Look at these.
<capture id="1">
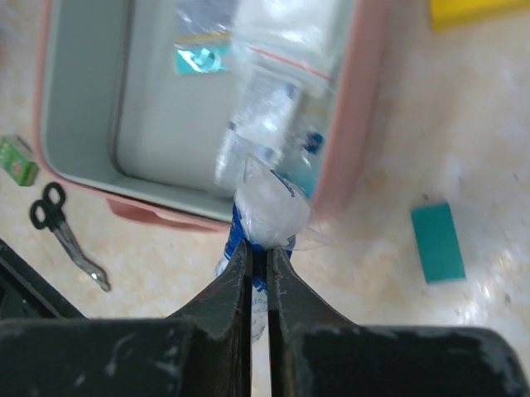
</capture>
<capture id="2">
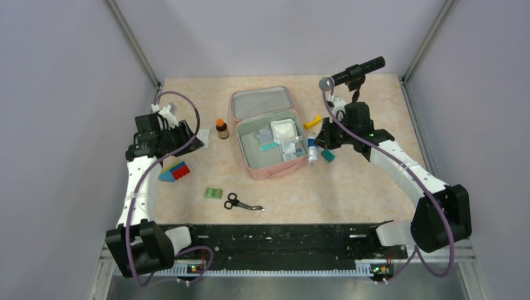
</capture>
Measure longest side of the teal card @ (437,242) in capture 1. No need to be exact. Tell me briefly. 0.05 metres or so.
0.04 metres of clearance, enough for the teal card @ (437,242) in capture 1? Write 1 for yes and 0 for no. 1
